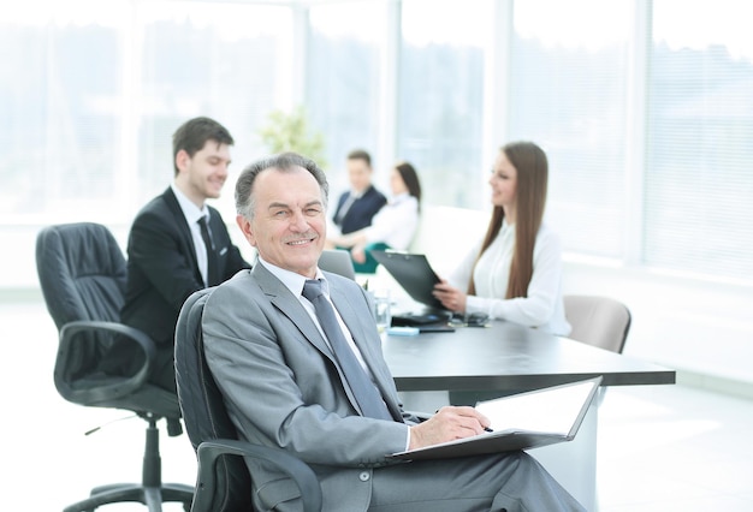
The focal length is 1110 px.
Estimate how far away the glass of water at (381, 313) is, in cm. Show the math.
Edges: (381, 289), (385, 332)
Actual size ~ 16.6 cm
Size in pixels = sqrt((385 - 381)**2 + (332 - 289)**2) = 43 px
Distance = focal length * actual size / size in pixels = 1110 * 16.6 / 43 = 428.5 cm
